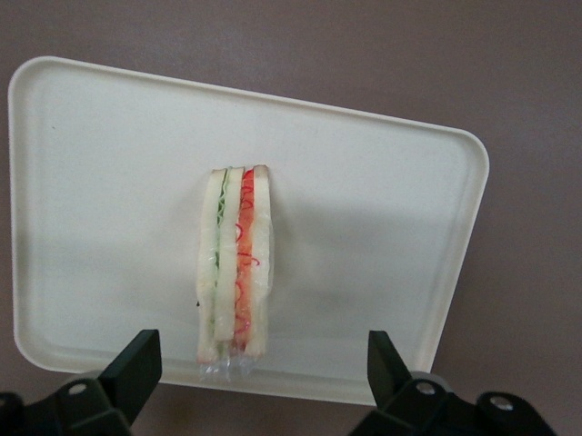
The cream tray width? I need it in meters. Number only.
0.271
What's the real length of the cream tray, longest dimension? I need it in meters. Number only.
0.388
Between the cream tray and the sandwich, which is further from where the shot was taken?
cream tray
